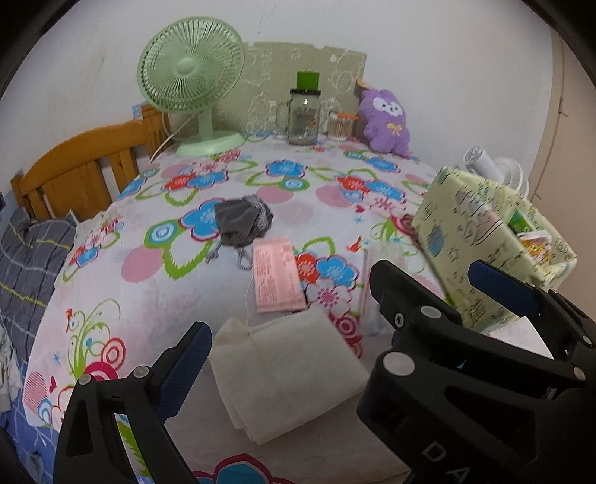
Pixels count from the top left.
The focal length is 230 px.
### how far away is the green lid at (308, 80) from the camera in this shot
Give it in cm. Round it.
Its depth is about 39 cm.

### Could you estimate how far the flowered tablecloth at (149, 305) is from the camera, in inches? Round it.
Looks like 7 in.

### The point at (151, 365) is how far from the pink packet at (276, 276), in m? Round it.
Straight line: 0.13 m.

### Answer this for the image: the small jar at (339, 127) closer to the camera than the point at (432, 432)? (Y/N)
N

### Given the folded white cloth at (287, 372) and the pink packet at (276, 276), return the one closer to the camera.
That's the folded white cloth.

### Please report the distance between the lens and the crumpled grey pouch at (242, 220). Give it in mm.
Estimated at 215 mm.

